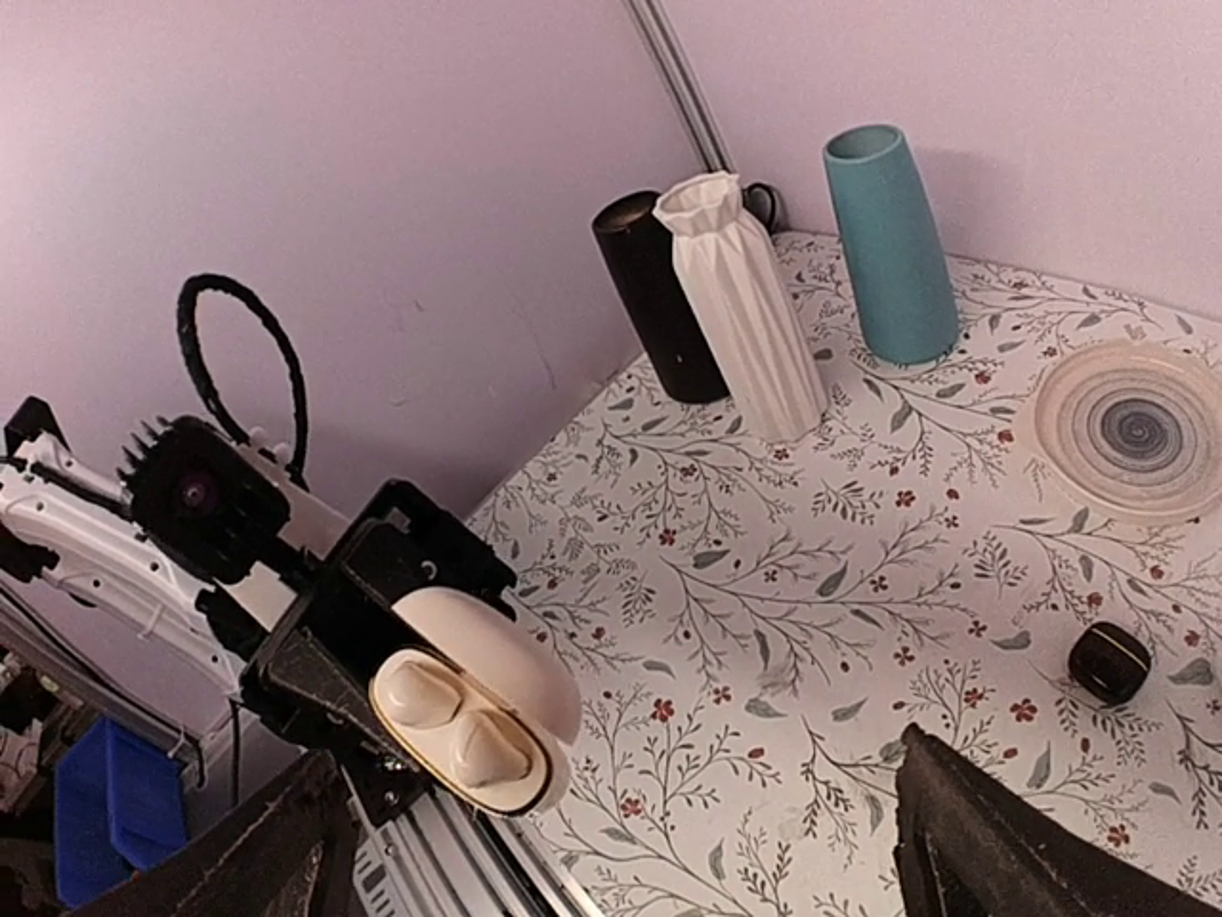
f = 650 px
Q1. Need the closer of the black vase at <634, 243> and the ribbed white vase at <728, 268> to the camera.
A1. ribbed white vase

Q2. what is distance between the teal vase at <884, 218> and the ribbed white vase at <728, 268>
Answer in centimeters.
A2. 14.2

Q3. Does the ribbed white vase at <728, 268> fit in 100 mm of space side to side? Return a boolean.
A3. True

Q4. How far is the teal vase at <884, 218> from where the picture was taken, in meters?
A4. 0.469

